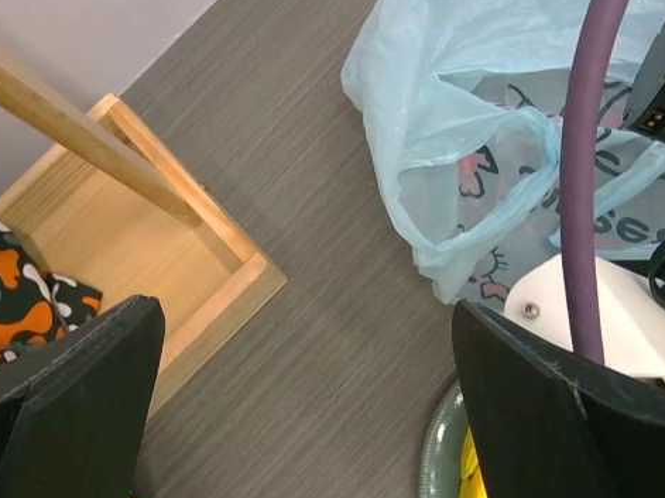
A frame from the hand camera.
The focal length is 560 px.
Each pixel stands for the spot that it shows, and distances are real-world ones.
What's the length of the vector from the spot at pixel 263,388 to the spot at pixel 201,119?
263mm
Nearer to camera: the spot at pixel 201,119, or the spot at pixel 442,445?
the spot at pixel 442,445
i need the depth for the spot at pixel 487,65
388mm
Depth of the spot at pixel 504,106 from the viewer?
449mm
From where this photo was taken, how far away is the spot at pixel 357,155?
486mm
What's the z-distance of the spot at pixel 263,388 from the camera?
448mm
